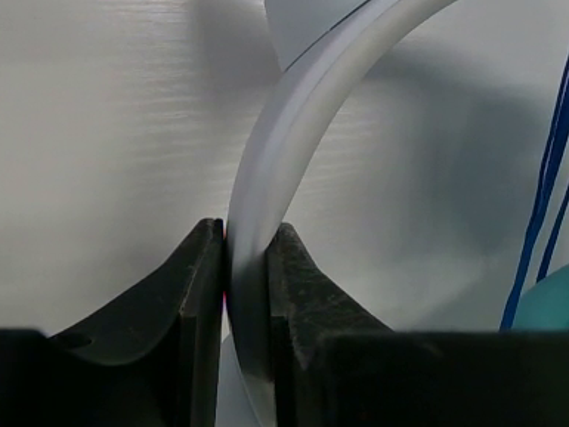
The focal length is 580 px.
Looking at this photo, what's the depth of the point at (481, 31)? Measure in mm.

About 214 millimeters from the camera.

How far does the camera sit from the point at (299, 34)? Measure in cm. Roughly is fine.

I'd estimate 13 centimeters.

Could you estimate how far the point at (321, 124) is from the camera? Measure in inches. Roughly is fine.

That's 5 inches.

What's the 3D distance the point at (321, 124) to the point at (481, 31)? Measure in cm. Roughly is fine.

13 centimeters

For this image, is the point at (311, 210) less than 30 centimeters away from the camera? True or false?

true

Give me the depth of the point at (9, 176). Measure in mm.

Somewhere near 174 millimeters.

